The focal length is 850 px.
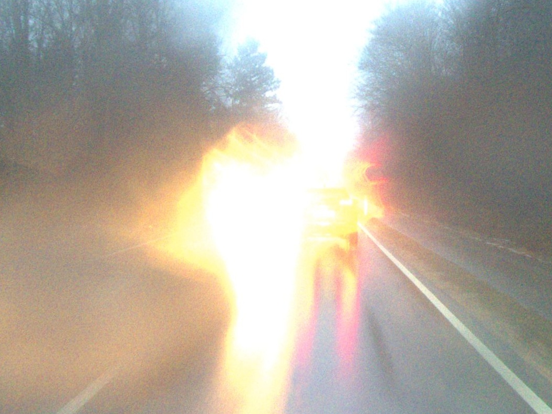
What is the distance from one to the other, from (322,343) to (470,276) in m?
6.37

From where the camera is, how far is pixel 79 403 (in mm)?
6081

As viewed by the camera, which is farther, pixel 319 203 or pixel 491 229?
pixel 491 229

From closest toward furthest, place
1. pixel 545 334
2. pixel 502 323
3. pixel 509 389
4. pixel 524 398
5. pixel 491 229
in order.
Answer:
pixel 524 398
pixel 509 389
pixel 545 334
pixel 502 323
pixel 491 229

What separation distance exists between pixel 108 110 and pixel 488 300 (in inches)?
1813

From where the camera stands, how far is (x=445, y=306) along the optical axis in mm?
11061

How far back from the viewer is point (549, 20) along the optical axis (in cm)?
2956

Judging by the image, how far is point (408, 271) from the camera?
15.8 metres

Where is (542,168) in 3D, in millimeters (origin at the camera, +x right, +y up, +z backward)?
(13058, 1769, -40750)

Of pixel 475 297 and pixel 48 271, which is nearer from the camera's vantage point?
pixel 475 297

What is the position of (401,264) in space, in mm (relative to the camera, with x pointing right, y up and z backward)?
(2556, -1105, -17132)

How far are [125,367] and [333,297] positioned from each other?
45.6ft

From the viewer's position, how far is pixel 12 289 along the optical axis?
13.9 metres

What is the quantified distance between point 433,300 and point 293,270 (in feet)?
31.3

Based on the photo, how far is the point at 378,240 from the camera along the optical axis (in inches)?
825

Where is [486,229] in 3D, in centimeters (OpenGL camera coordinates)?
(1053, -107, -4178)

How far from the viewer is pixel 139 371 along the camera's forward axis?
719 cm

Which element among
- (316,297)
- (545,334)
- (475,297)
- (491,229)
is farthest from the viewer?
(491,229)

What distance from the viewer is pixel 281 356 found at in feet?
25.3

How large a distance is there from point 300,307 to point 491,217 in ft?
75.4

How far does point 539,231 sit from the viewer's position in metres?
32.0

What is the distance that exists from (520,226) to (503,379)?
28311 mm

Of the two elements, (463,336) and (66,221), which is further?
(66,221)
